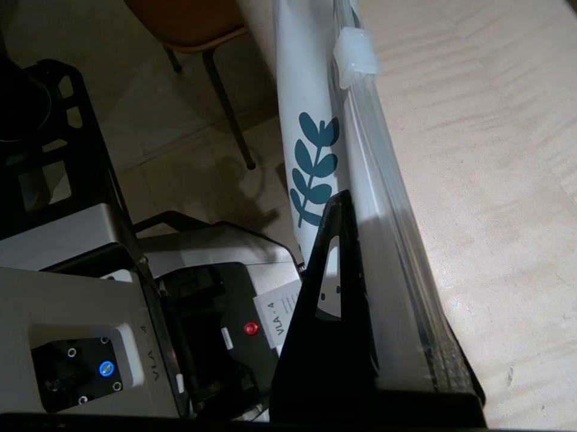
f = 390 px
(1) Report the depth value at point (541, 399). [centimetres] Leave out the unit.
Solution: 20.4
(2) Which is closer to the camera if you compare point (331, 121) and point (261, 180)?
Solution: point (331, 121)
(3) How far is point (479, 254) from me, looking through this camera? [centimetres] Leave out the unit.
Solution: 22.9
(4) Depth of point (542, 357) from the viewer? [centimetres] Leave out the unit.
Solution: 21.0
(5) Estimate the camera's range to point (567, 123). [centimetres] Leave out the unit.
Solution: 24.0
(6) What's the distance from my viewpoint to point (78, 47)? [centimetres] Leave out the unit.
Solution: 132.5
